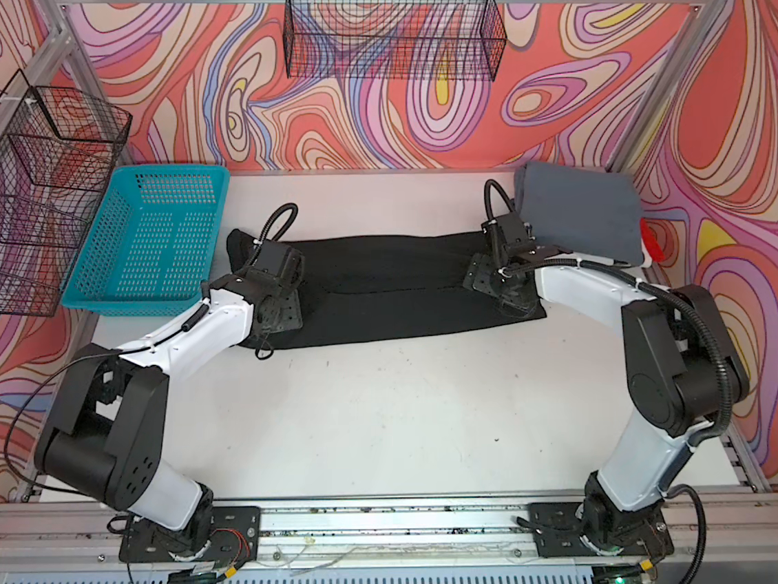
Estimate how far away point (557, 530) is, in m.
0.74
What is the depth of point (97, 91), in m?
1.07
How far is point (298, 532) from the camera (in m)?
0.76
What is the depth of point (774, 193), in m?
0.80
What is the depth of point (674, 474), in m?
0.57
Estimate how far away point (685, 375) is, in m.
0.50
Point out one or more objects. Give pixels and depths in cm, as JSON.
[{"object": "teal plastic basket", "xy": [146, 240], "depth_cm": 111.2}, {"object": "aluminium base rail", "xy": [11, 535], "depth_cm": 75.8}, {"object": "red folded t shirt", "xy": [655, 248], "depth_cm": 106.8}]
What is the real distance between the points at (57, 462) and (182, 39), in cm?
82.3
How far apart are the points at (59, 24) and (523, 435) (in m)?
1.12
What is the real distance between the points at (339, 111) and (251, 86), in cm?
20.6
